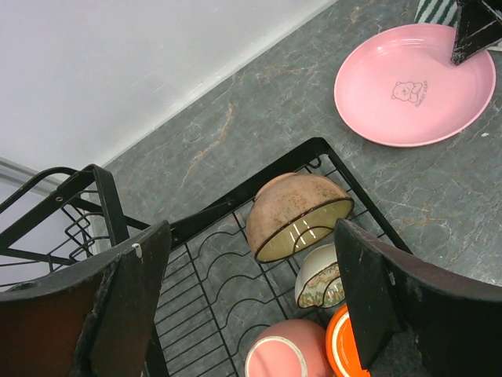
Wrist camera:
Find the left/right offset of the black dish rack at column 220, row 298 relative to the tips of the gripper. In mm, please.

46 millimetres left

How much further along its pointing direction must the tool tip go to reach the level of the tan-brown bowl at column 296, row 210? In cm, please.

9.3 centimetres

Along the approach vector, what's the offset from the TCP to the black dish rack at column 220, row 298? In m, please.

0.075 metres

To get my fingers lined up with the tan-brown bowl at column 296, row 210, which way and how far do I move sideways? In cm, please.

4.2 centimetres right

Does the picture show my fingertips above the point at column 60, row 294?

yes

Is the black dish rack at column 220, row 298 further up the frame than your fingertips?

no

